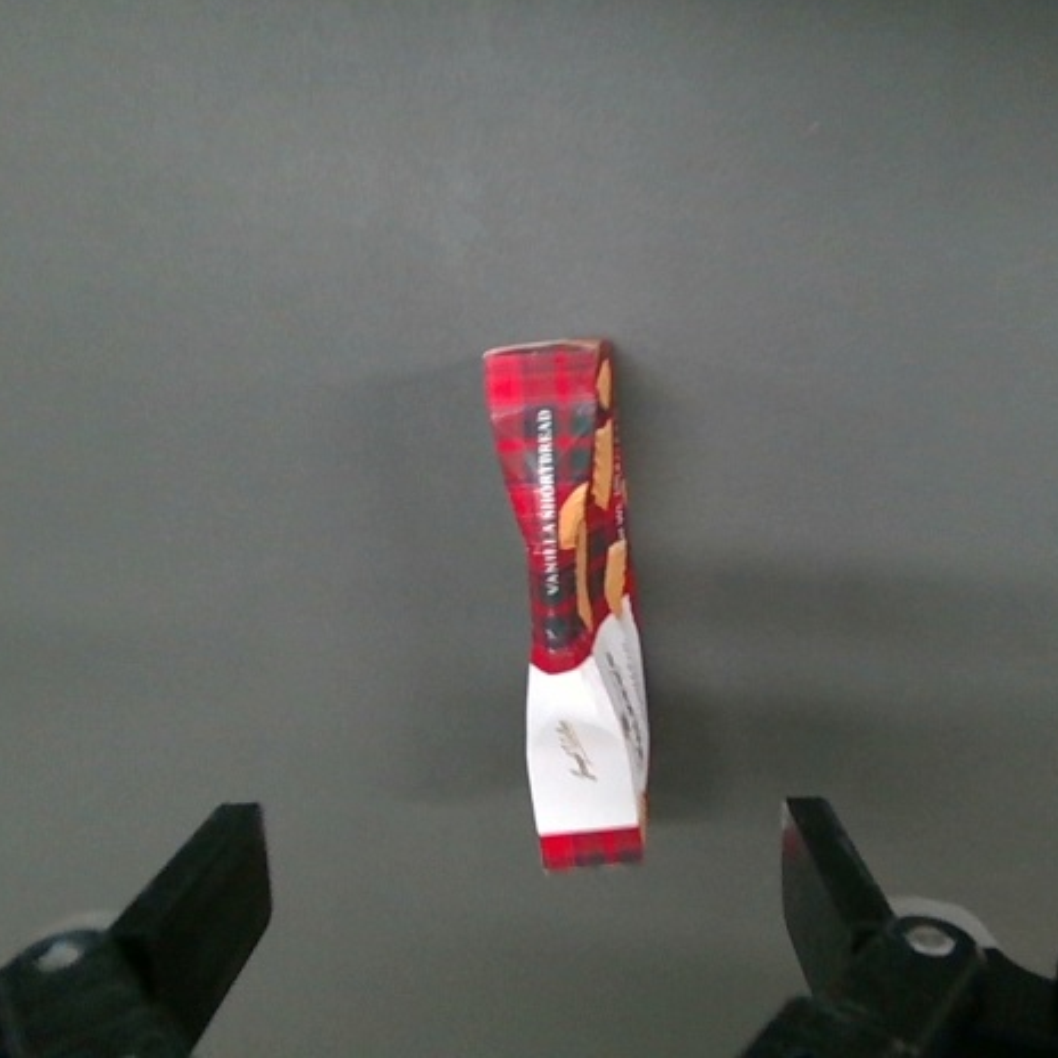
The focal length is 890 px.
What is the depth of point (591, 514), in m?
0.384
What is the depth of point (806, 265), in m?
0.400
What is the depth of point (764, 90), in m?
0.387
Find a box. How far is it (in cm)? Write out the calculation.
Position in the image: (578, 603)
Endpoints: (545, 342), (597, 863)
Apparent span = sqrt((597 - 545)^2 + (863 - 342)^2) = 524 px
Real span: about 20.9 cm
Depth = focal length * real span / apparent span = 890 * 20.9 / 524 = 35.5 cm
